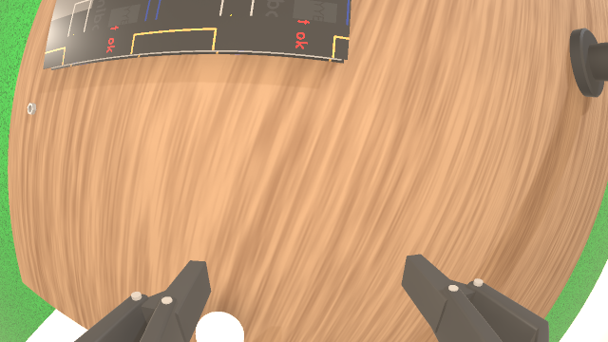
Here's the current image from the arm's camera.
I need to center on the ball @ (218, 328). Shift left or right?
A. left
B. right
A.
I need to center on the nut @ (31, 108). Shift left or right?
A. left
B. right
A.
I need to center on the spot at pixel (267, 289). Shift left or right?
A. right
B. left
B.
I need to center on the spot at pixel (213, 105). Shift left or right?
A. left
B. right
A.
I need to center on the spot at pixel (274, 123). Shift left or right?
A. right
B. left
B.
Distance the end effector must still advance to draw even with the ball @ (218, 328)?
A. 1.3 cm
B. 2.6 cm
B.
